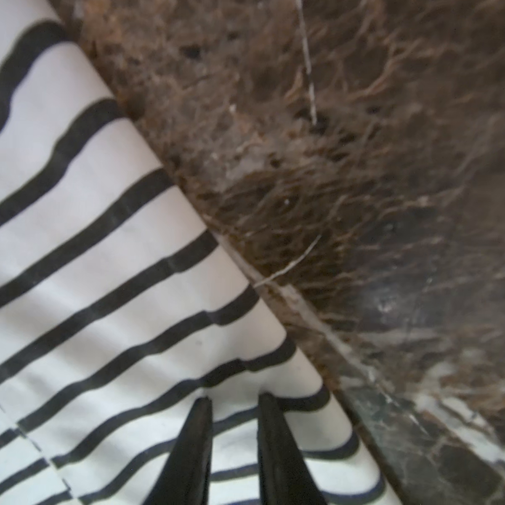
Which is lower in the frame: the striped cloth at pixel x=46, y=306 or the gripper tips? the gripper tips
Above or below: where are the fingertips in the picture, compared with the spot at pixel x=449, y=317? below
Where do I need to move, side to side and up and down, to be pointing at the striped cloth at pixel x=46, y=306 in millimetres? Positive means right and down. -57, -36
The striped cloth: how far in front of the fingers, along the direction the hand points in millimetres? 6
